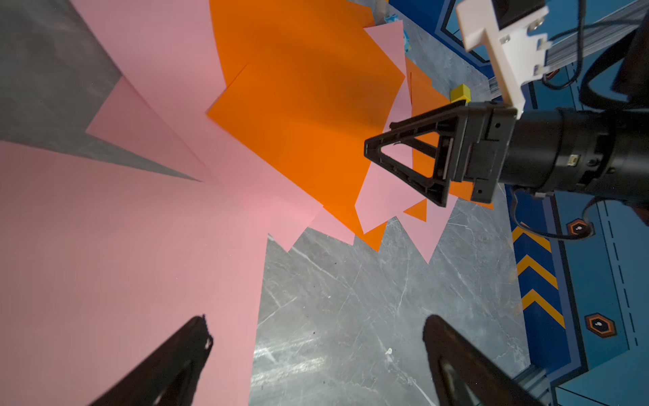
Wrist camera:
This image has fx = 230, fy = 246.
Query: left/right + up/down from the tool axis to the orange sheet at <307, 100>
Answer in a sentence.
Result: The end effector points straight at the orange sheet at <307, 100> after shifting 13 millimeters left and 61 millimeters up.
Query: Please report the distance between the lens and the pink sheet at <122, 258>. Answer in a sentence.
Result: The range from the camera to the pink sheet at <122, 258> is 188 millimeters.
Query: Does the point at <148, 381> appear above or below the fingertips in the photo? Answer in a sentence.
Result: The point at <148, 381> appears below the fingertips in the photo.
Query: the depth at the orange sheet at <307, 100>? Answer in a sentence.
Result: In this image, the depth of the orange sheet at <307, 100> is roughly 309 millimeters.
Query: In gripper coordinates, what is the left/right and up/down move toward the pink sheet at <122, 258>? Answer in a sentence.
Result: Aligning the claw with the pink sheet at <122, 258> in the gripper's own frame takes 161 millimeters left and 38 millimeters down.
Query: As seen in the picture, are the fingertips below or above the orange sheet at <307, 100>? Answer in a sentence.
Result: The fingertips appear below the orange sheet at <307, 100> in the picture.
